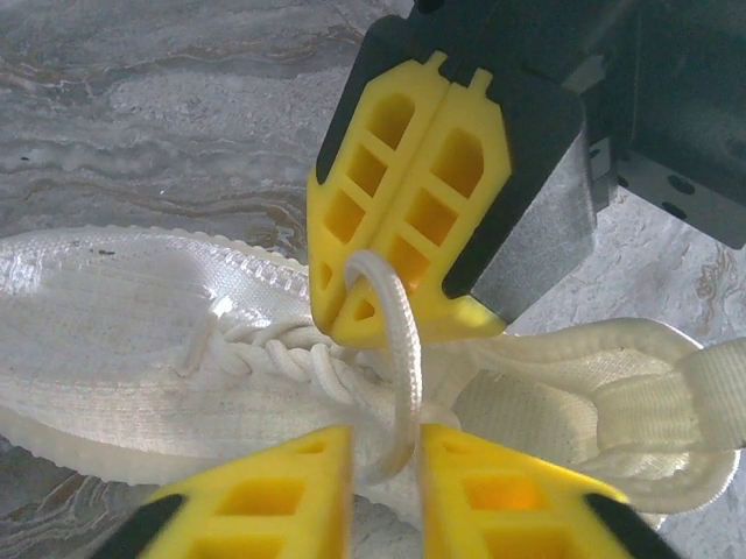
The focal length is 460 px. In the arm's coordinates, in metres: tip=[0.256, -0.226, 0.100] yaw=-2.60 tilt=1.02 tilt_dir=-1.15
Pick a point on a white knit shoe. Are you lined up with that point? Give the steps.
White knit shoe: pixel (118, 327)
Where the gripper would land, going straight down: (385, 452)
Offset right in the picture ≈ -0.081 m
Offset up in the picture ≈ 0.049 m
Picture right, in the arm's axes = (cos(yaw), sin(yaw)) = (cos(-2.60), sin(-2.60)) = (-0.857, -0.516)
Picture up, in the arm's axes = (-sin(yaw), cos(yaw)) = (0.516, -0.857)
Move = offset right × picture right + offset up × picture up = -0.081 × (-0.857, -0.516) + 0.049 × (0.516, -0.857) = (0.095, 0.000) m
Goal = tip + move = (0.256, -0.226) + (0.095, 0.000) = (0.351, -0.226) m
Length of the move = √(0.095² + 0.000²) = 0.095 m
Lined up (within 0.02 m)? 0.095 ≥ 0.02, so no
